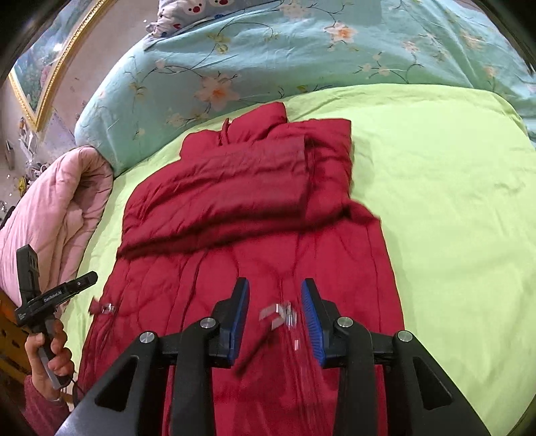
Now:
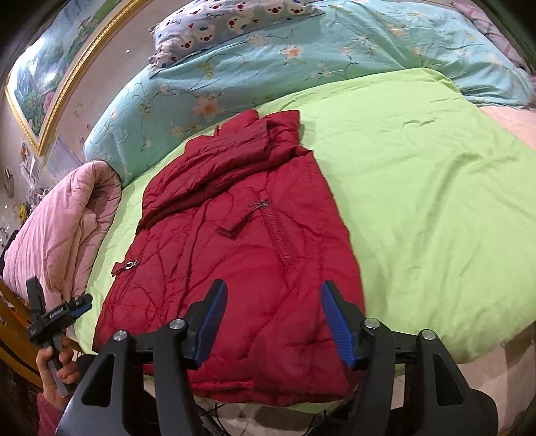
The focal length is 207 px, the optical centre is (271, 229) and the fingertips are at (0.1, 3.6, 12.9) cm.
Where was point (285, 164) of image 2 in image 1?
[329, 228]
